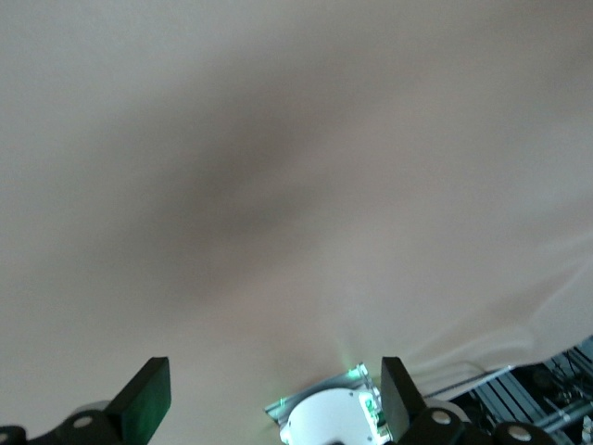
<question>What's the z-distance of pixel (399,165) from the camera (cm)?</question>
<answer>approx. 44.8 centimetres</answer>
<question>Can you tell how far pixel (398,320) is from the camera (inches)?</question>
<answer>approx. 23.6 inches</answer>
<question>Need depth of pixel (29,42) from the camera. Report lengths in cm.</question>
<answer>approx. 30.2 centimetres</answer>
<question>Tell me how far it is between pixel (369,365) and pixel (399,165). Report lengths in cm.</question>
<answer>approx. 38.1 centimetres</answer>
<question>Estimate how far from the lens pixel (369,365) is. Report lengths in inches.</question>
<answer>approx. 25.4 inches</answer>
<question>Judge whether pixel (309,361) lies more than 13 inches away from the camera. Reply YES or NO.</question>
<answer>YES</answer>
